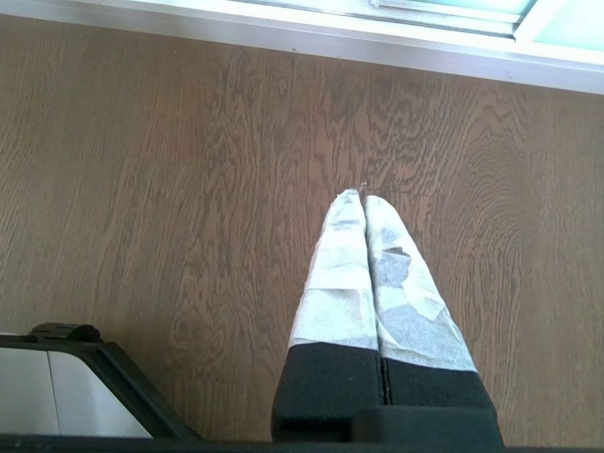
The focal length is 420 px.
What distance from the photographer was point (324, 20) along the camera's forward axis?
2.136 ft

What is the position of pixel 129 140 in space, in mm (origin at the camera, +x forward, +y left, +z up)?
(692, 282, 141)

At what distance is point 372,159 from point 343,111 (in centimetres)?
9.5

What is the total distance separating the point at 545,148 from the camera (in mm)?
682

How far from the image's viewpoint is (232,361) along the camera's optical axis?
62.8 centimetres

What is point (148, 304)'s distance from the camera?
0.64 metres

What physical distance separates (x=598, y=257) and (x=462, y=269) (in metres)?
0.24

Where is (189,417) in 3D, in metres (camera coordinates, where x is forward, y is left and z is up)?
(0.612, 0.164, -0.280)

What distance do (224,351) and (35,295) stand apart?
11.93 inches

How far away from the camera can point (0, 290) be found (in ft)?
2.13

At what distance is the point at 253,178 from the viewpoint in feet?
2.22

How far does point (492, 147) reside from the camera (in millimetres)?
682

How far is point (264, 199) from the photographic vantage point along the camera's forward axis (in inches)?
26.45

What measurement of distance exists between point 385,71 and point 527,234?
363 mm

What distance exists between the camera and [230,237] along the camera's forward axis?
2.170 feet

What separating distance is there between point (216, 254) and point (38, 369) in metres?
0.29

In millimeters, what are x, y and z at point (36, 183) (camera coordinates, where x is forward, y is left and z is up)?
(680, 424, 69)

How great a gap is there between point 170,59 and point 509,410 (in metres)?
0.79
